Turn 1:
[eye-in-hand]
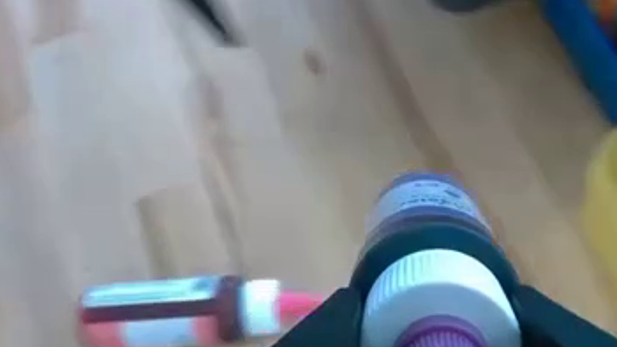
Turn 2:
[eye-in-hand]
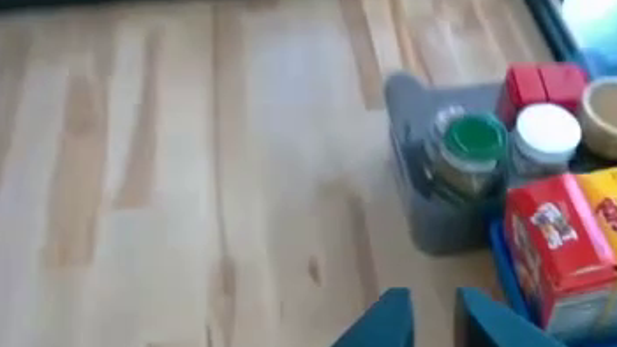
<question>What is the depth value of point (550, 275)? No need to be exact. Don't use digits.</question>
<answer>Thirty-one centimetres.</answer>
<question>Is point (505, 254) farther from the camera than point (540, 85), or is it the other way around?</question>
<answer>Point (540, 85).</answer>
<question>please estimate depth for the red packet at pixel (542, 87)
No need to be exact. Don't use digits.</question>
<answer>Forty-four centimetres.</answer>
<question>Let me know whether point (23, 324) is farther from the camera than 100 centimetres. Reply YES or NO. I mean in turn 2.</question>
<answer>NO.</answer>
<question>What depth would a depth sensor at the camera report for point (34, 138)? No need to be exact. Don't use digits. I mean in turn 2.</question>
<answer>Fifty-six centimetres.</answer>
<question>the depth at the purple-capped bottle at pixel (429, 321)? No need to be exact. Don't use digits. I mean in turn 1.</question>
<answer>Eight centimetres.</answer>
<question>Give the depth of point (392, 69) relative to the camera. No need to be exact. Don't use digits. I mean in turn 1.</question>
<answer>Thirty-five centimetres.</answer>
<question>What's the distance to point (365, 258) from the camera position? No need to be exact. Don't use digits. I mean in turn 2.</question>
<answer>Forty-six centimetres.</answer>
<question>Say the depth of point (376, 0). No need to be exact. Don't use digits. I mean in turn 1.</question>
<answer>Thirty-seven centimetres.</answer>
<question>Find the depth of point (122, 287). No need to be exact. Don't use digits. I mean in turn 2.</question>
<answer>Forty-six centimetres.</answer>
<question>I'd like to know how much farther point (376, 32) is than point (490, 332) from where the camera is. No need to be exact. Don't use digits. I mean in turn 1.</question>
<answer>Twenty-eight centimetres.</answer>
